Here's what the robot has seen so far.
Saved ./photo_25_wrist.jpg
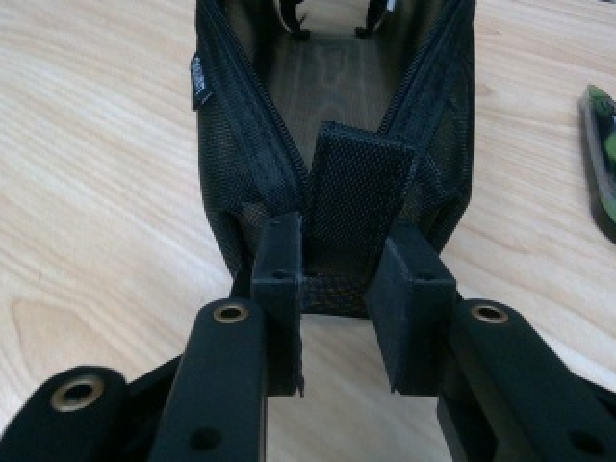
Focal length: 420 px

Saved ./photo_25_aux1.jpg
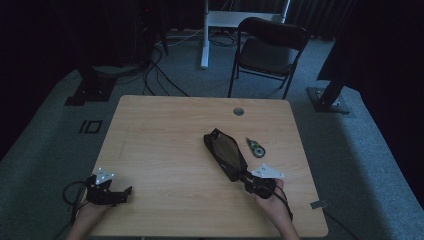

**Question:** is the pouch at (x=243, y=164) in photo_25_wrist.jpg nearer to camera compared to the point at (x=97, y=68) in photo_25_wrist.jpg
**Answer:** Yes.

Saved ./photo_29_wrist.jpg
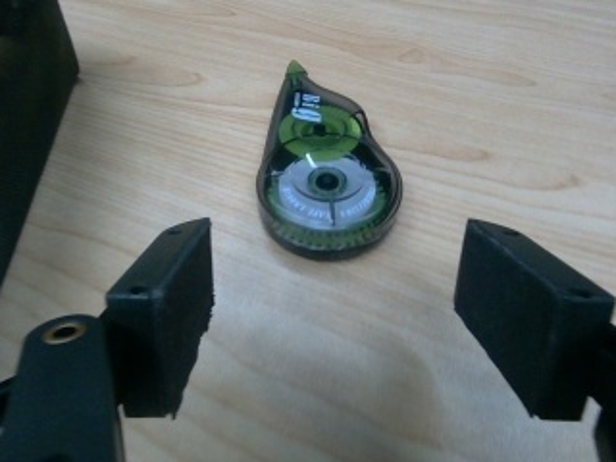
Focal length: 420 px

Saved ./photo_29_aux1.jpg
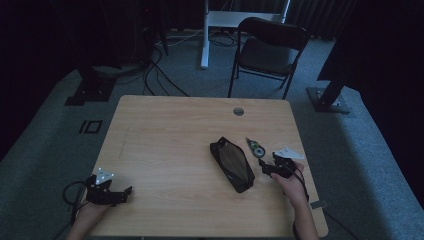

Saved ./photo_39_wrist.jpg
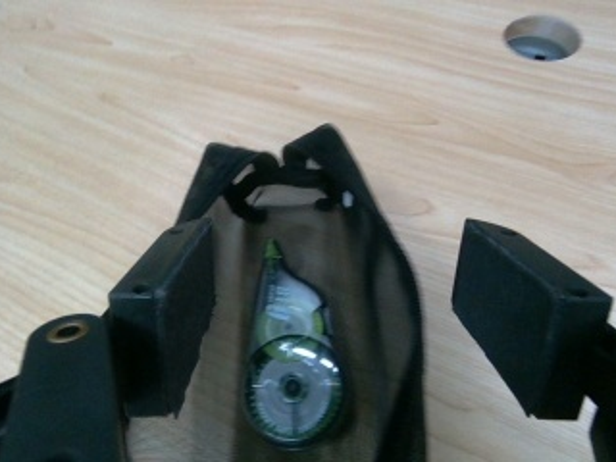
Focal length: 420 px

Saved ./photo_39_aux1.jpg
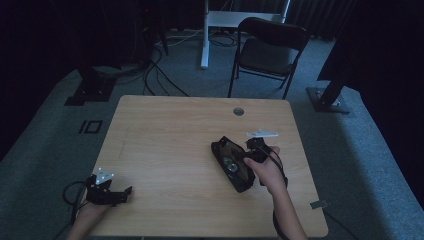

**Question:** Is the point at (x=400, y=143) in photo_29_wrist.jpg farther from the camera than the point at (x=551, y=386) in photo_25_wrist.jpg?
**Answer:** Yes.

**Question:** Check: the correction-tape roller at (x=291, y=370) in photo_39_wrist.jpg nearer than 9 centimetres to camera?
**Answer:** No.

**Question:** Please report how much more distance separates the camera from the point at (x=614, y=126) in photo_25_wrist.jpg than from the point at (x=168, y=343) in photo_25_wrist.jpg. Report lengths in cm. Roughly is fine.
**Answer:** 5

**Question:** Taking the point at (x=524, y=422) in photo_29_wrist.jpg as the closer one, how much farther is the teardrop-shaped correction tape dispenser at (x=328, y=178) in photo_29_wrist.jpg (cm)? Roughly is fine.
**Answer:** 3

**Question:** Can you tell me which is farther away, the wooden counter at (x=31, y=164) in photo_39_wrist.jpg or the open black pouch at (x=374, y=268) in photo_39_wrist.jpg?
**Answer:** wooden counter

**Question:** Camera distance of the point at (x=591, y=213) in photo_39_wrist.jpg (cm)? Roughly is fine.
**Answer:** 23

